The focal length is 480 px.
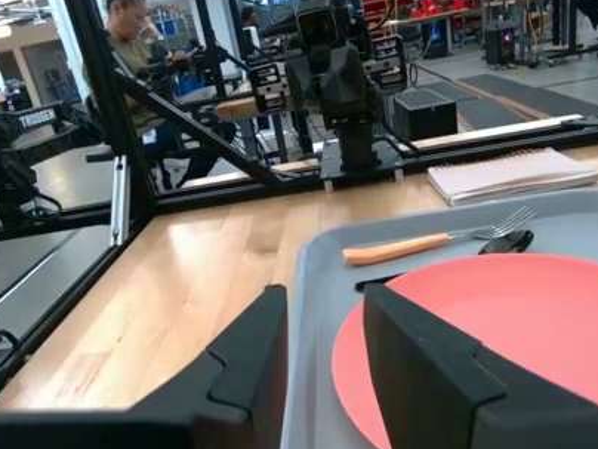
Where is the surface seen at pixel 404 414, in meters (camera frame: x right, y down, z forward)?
(0.018, 0.032, 0.082)

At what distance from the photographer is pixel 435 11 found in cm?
494.1

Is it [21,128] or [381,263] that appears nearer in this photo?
[381,263]

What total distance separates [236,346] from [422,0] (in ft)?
18.01

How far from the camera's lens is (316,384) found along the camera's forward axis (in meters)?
0.35

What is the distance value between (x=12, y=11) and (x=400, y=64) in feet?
18.62

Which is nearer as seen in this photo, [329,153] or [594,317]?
[594,317]

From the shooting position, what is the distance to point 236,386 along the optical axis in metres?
0.06

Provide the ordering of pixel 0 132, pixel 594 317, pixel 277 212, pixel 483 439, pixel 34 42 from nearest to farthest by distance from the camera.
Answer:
pixel 483 439 → pixel 594 317 → pixel 277 212 → pixel 0 132 → pixel 34 42

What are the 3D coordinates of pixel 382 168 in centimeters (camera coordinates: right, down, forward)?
(12.7, -8.6, 73.6)

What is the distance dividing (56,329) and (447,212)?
0.45 metres

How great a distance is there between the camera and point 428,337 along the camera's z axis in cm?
7.8

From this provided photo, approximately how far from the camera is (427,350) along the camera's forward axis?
74 millimetres

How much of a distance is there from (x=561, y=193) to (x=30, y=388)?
1.862ft

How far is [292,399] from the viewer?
1.049ft

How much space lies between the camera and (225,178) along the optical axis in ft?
2.84

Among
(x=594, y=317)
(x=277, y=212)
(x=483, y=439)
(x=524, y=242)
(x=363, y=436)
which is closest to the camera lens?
(x=483, y=439)

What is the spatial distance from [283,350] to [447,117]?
8.653 feet

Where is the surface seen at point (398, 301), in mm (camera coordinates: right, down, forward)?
(19, 15, 94)

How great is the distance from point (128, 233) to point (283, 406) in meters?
0.71

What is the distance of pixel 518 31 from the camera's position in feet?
16.28

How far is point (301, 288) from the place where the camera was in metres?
0.45

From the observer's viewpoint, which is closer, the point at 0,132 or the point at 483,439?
the point at 483,439
